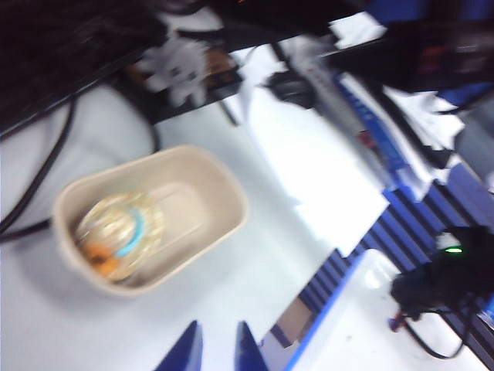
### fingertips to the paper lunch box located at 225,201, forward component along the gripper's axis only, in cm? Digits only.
26.9

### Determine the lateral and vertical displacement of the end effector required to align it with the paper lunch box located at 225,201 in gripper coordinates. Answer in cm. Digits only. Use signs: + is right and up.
-2.5, -12.5

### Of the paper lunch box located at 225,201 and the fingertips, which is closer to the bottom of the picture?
the fingertips

